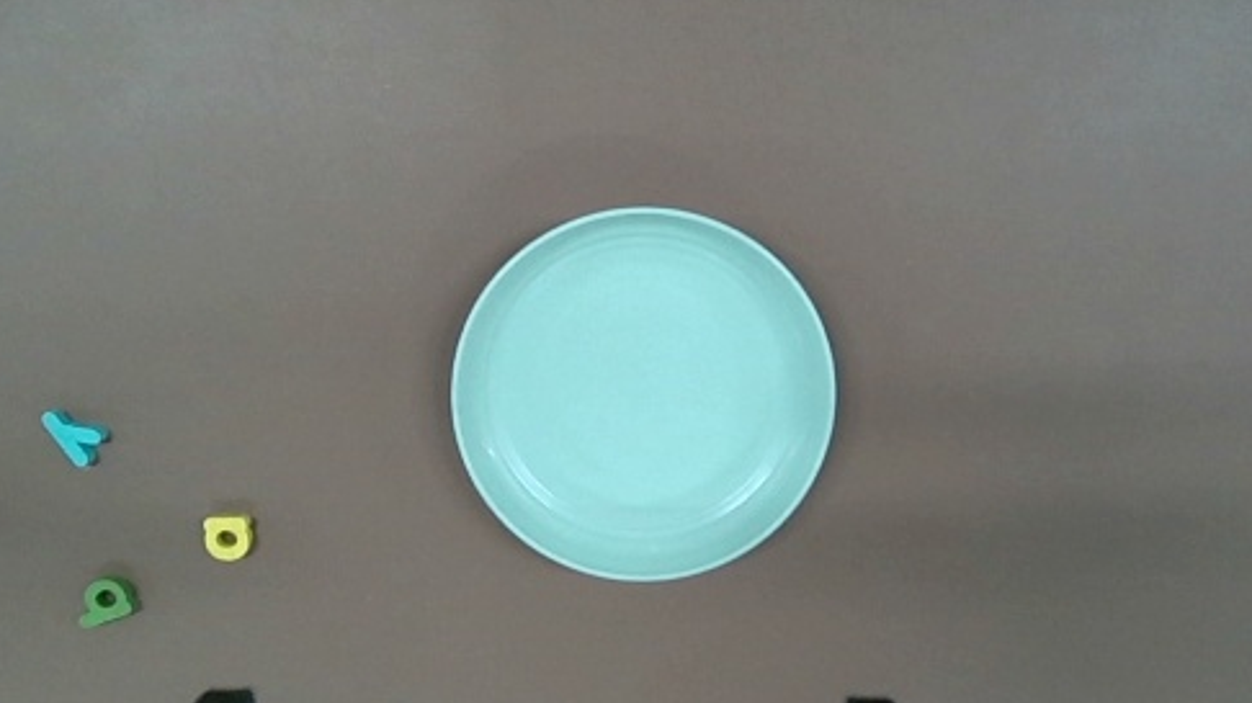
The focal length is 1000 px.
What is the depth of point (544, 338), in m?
0.53
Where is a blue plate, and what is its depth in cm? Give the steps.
Pixel: (645, 377)
Edges: (452, 395), (833, 395)
Size in the image = 833 − 452 = 381 px
True size ≈ 19.7 cm
Distance = focal length × true size / size in the image = 1000 × 19.7 / 381 = 51.7 cm
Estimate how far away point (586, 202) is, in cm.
52.2
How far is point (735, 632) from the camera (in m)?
0.57
